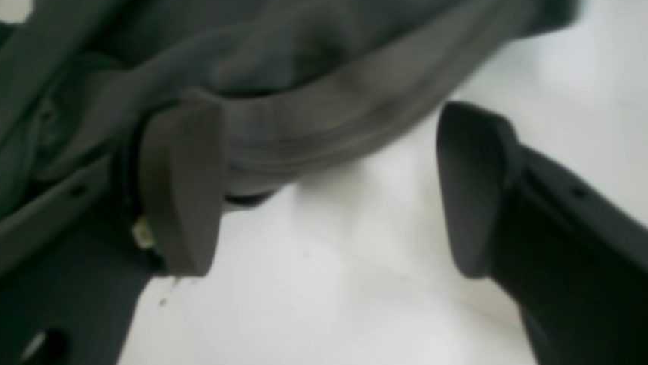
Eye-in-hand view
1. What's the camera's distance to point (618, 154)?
~0.131 m
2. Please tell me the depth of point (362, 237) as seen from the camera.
~0.175 m
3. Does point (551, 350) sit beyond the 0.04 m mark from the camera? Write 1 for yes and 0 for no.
1
